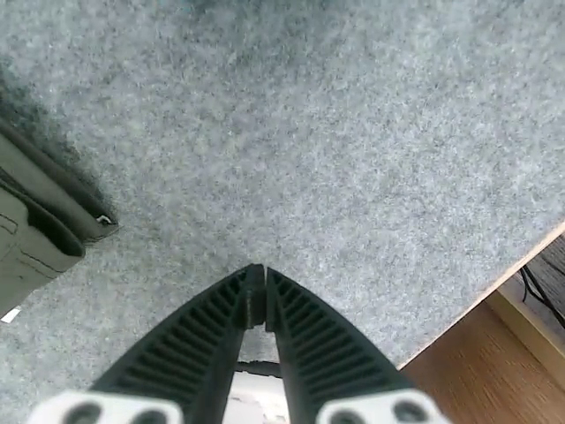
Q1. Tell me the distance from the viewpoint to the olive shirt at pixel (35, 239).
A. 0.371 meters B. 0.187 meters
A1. B

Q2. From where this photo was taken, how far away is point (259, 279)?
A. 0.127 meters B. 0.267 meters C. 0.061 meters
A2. A

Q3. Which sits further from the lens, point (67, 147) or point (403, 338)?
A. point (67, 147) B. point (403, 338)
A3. B

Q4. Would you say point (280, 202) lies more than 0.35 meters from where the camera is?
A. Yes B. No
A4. B

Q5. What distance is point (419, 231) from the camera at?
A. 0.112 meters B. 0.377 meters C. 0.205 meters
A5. C

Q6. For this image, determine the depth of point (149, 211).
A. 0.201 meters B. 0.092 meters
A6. A

